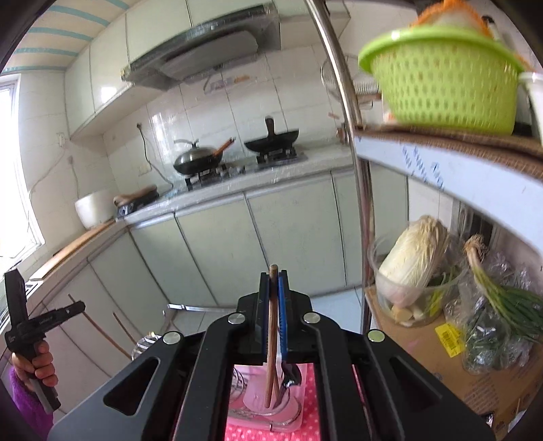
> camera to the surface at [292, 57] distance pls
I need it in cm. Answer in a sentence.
Seen from the camera, the surface at [292, 57] lies at a depth of 108.7 centimeters.
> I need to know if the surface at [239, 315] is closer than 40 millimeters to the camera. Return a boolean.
false
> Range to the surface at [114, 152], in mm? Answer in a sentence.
From the lens, the surface at [114, 152] is about 1409 millimeters away.
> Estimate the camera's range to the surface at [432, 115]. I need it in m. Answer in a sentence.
The surface at [432, 115] lies at roughly 0.119 meters from the camera.
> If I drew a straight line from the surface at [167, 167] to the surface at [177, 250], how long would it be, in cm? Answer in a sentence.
The estimated distance from the surface at [177, 250] to the surface at [167, 167] is 75.8 centimeters.
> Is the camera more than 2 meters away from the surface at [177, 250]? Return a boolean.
false
